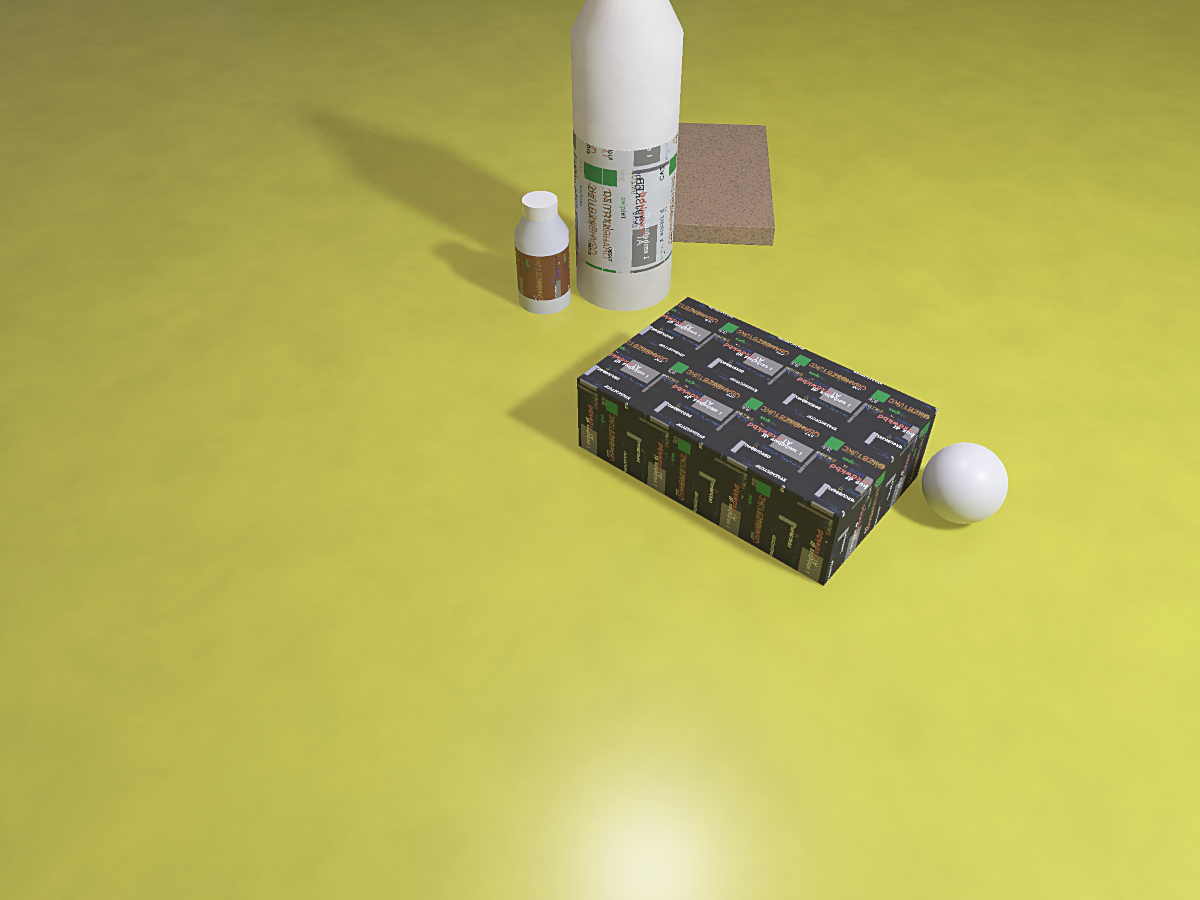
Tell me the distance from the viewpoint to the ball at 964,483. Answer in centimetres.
66.2 cm

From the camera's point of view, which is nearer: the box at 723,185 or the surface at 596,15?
the surface at 596,15

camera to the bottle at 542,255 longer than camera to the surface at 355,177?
no

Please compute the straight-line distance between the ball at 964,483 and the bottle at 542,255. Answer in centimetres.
39.7 cm

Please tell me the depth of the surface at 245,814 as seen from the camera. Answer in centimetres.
54.2 cm

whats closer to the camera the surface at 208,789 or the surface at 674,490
the surface at 208,789

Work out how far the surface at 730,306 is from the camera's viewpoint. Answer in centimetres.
89.8 cm

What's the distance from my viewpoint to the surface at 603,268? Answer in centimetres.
86.7 cm

